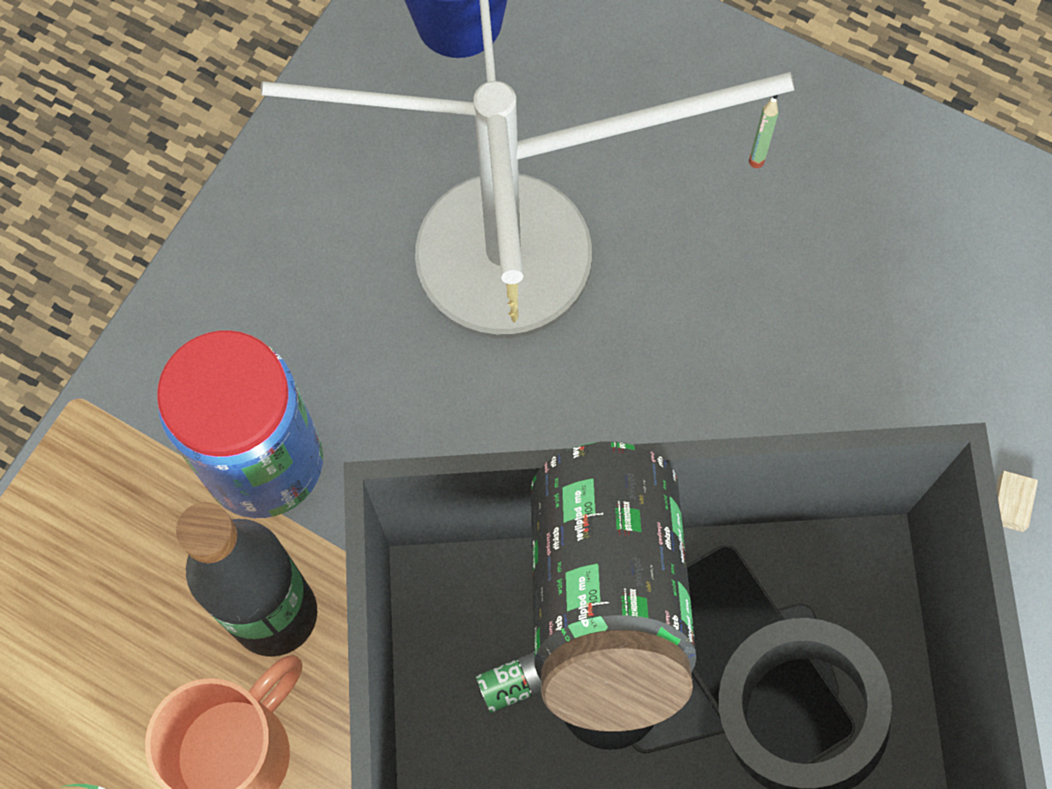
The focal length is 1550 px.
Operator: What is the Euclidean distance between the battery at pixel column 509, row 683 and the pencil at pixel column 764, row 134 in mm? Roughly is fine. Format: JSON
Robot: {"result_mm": 390}
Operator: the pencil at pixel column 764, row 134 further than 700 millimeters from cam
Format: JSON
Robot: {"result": true}
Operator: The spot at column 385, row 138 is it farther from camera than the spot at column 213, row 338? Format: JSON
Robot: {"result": true}
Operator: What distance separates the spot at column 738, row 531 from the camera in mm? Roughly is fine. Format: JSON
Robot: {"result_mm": 1069}
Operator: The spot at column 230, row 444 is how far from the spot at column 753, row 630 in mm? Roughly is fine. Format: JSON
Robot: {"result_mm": 366}
